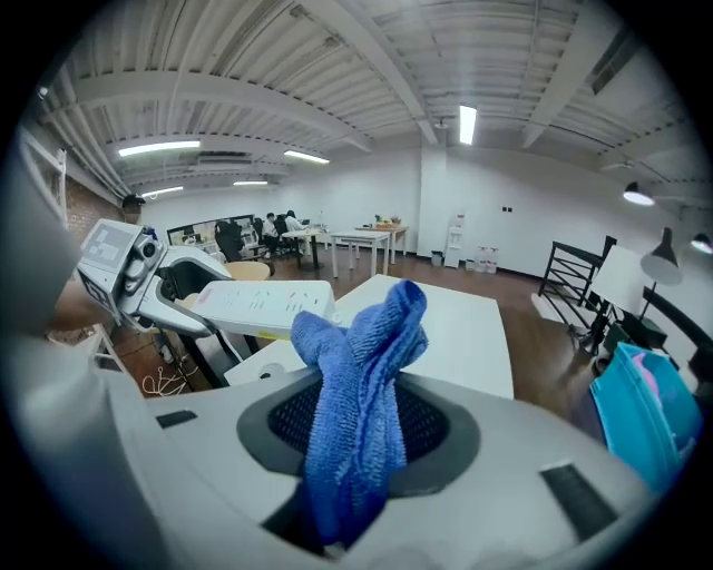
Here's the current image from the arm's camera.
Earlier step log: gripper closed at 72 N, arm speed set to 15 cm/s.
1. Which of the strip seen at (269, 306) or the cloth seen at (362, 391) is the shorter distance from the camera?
Looks like the cloth.
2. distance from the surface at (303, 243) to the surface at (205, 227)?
They're about 377 centimeters apart.
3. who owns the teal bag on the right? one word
Unknown
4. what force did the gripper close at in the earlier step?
The gripper closed at 72 N.
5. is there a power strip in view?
Yes, there's a white power strip on the left side.
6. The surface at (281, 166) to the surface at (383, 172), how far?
That's roughly 351 centimeters.
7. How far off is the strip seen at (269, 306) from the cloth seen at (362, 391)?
The distance is about 11 centimeters.
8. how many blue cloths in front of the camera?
Just one.
